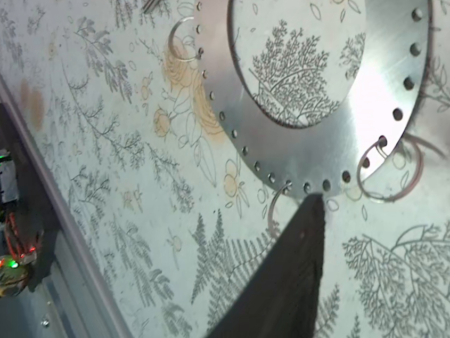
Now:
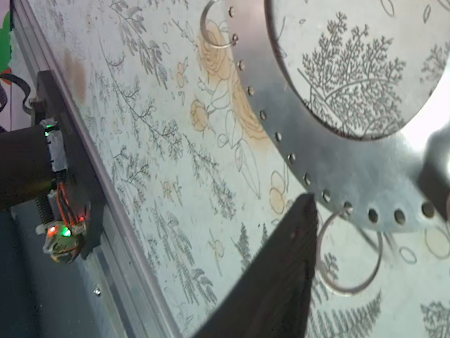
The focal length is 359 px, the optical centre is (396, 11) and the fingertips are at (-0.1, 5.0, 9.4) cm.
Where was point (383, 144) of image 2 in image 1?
[315, 128]
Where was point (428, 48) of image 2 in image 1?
[344, 40]
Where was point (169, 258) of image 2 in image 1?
[126, 268]
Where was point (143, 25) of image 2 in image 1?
[110, 47]
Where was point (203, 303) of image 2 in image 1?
[160, 302]
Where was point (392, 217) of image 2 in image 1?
[321, 186]
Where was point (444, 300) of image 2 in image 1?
[358, 234]
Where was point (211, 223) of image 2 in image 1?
[170, 221]
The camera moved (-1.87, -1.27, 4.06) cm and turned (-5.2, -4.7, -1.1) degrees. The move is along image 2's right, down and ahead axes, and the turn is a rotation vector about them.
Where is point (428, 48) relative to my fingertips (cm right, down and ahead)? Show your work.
Same point in image 1: (344, 40)
Lens distortion: small
Corrected for the turn = (344, 40) rotated by (5.2, 4.7, 1.1) degrees = (374, 7)
Shift in x = 374 - 428 = -54 px
Pixels from centre = 374 - 396 = -22 px
Depth = (focal length * move right - pixels from centre * move ahead) / shift = (359 * (-1.87) - (-22) * 4.06) / (-54) = (-671.33 - (-89.32)) / (-54) = -582.01 / (-54) = 10.8 cm
Right of the camera = (x - centre x) * depth / focal length = (428 - 396) * 10.8 / 359 = 1.0 cm
Down from the camera = (y - centre y) * depth / focal length = (48 - 11) * 10.8 / 359 = 1.1 cm
From the fingertips = (right, down, depth) - fingertips = (1.0, 1.1, 10.8) - (-0.1, 5.0, 9.4) = (1.1, -3.9, 1.4) cm
Would closing now pinch that exact spot? no
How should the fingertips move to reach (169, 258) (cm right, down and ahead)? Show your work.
Same point in image 1: (126, 268)
Lens distortion: small
Corrected for the turn = (126, 268) rotated by (5.2, 4.7, 1.1) degrees = (179, 205)
Shift in y = 205 - 258 = -53 px
Pixels from centre = 205 - 11 = 194 px
Depth = (focal length * move down - pixels from centre * move ahead) / shift = (359 * (-1.27) - 194 * 4.06) / (-53) = (-455.93 - 787.64) / (-53) = -1243.57 / (-53) = 23.5 cm
Right of the camera ≈ -15.0 cm
Down from the camera ≈ 15.3 cm
From the fingertips = (right, down, depth) - fingertips = (-15.0, 15.3, 23.5) - (-0.1, 5.0, 9.4) = (-14.9, 10.3, 14.1) cm
Would closing now pinch that exact spot? no
